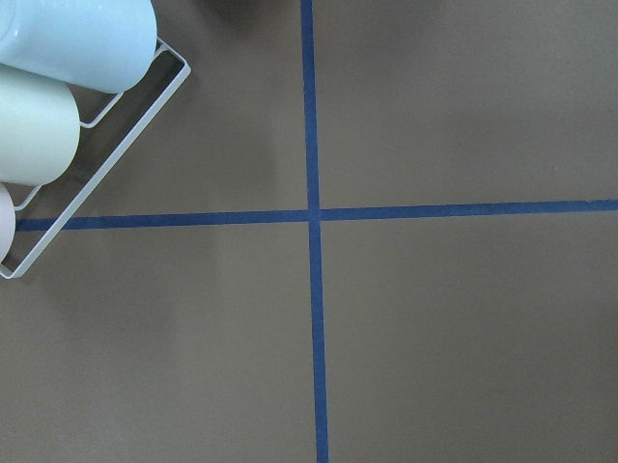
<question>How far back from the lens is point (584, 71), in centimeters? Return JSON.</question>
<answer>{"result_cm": 38.1}</answer>
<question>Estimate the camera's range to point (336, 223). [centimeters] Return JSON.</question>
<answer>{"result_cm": 37.3}</answer>
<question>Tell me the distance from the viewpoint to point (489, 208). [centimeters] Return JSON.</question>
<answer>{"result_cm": 37.7}</answer>
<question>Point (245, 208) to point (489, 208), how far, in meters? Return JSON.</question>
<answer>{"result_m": 0.204}</answer>
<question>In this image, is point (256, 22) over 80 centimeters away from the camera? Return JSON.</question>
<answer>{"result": false}</answer>
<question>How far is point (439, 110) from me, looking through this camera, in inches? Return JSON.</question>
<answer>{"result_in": 14.9}</answer>
